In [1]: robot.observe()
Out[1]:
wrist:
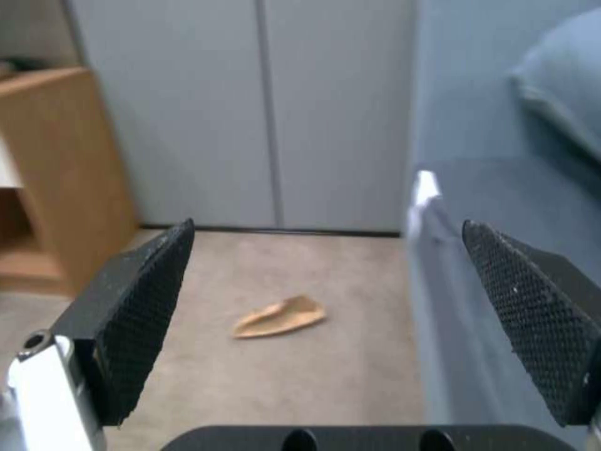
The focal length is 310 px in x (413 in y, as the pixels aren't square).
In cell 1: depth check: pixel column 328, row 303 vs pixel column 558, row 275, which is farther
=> pixel column 328, row 303
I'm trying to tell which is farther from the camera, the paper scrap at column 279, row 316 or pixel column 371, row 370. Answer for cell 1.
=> the paper scrap at column 279, row 316
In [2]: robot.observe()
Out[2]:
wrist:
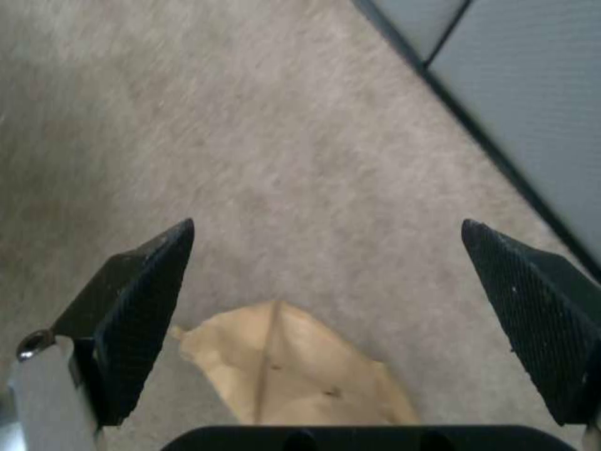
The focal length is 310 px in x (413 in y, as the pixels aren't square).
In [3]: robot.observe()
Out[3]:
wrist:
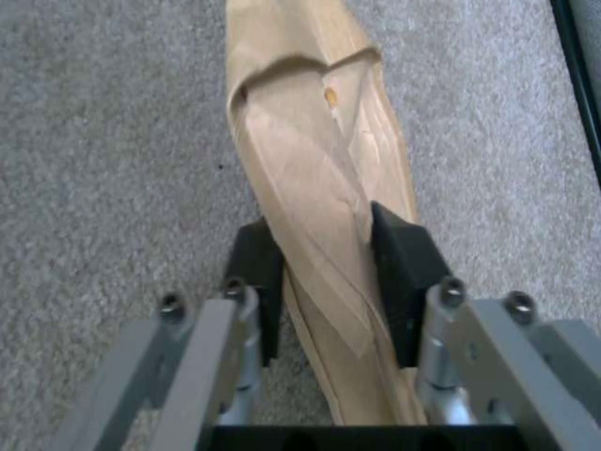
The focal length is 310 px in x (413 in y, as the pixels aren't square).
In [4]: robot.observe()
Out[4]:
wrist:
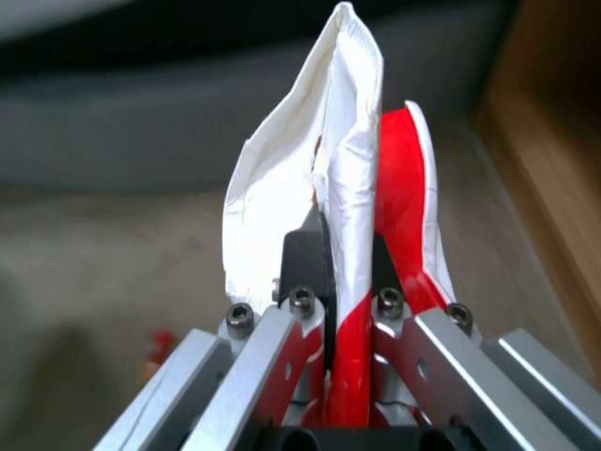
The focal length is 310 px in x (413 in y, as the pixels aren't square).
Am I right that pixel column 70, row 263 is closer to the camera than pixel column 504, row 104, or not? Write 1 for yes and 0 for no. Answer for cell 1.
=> 0
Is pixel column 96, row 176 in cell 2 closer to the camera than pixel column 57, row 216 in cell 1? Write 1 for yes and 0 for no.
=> 1
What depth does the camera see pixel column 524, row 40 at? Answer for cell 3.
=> 261 mm
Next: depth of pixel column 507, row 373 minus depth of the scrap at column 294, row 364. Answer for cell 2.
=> 66 mm
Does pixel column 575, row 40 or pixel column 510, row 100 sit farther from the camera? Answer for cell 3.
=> pixel column 575, row 40
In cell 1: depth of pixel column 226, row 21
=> 810 mm
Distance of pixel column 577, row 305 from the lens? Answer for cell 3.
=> 273 mm
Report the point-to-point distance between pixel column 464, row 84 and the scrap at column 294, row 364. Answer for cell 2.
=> 328 mm
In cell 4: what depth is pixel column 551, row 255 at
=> 476 mm
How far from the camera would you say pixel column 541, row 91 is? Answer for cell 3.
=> 265 mm
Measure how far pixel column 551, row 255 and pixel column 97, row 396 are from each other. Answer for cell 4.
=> 705 mm
